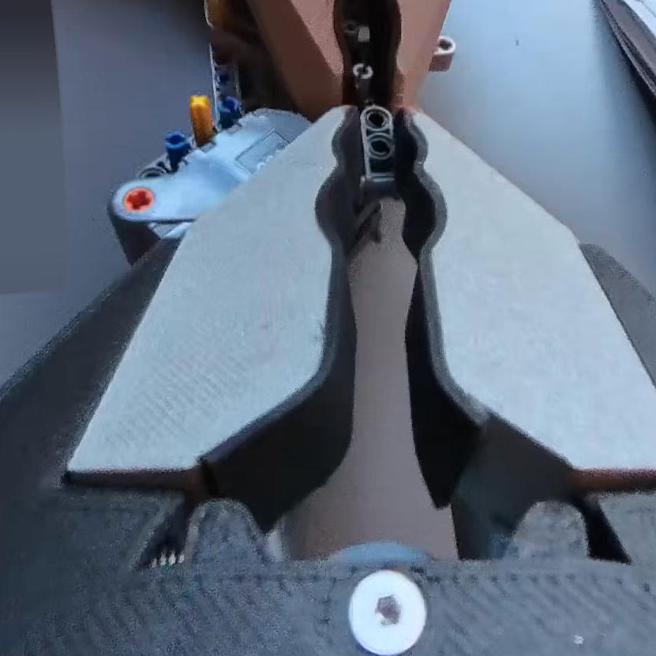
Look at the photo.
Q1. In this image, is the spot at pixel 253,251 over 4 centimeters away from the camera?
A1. Yes.

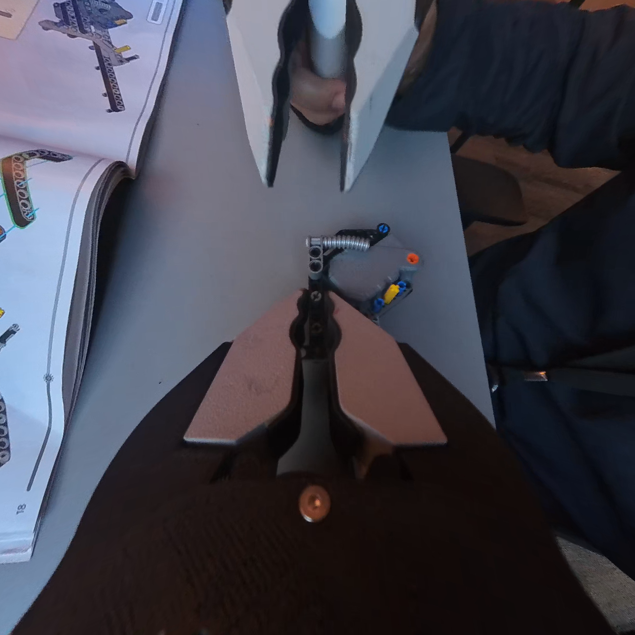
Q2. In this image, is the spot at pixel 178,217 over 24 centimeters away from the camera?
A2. No.

